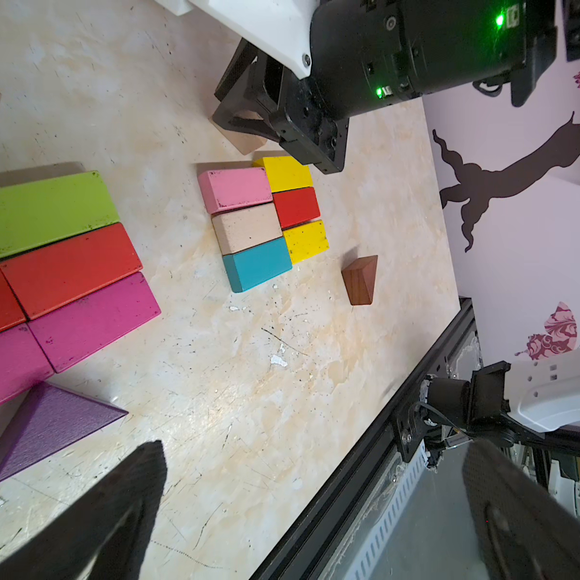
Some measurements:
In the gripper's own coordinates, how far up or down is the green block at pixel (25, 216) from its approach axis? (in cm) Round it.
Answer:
4 cm up.
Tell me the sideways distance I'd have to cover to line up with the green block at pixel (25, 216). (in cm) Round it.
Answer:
14 cm to the left.
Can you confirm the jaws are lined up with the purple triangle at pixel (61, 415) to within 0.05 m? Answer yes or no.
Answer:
No.
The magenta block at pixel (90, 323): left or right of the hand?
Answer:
Left.
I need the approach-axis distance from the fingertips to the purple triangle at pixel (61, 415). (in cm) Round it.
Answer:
5 cm.
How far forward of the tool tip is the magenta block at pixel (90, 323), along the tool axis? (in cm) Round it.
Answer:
9 cm.
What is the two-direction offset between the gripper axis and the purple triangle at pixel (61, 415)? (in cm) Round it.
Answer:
12 cm to the left, then 4 cm down.
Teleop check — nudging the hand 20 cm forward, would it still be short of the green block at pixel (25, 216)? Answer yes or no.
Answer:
No.
